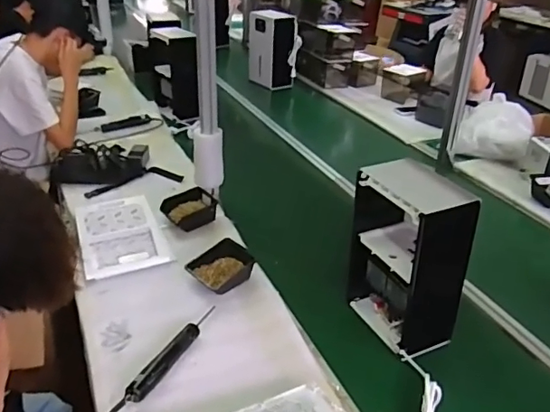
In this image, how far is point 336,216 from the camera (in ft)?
5.848

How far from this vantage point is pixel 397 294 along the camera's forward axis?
1082mm

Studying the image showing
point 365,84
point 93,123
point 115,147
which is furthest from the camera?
point 365,84

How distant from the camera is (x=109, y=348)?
3.534 feet

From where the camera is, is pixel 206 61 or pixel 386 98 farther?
pixel 386 98

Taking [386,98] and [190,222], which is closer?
[190,222]

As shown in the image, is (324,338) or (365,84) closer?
(324,338)

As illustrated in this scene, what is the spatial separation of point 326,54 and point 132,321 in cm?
197.7

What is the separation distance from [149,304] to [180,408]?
31.4cm

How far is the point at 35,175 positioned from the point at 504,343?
1.753m

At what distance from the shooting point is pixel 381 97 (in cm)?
256.2

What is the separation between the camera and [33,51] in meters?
1.980

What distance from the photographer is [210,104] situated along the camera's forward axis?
1.413 m

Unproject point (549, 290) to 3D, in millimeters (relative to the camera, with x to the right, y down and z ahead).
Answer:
(710, 219, 1344)

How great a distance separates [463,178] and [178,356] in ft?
4.163

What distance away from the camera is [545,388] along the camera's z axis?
1113 millimetres

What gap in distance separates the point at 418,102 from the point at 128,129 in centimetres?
126.7

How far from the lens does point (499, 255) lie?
1563 millimetres

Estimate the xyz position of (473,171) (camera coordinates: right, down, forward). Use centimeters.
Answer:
(71.8, -12.6, 187.9)

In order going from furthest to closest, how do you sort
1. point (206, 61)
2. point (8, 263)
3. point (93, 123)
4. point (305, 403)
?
point (93, 123), point (206, 61), point (305, 403), point (8, 263)

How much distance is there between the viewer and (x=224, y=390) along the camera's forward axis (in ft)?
3.179

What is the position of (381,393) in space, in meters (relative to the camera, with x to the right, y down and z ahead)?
(0.200, 0.354, 0.980)

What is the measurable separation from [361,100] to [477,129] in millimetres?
827
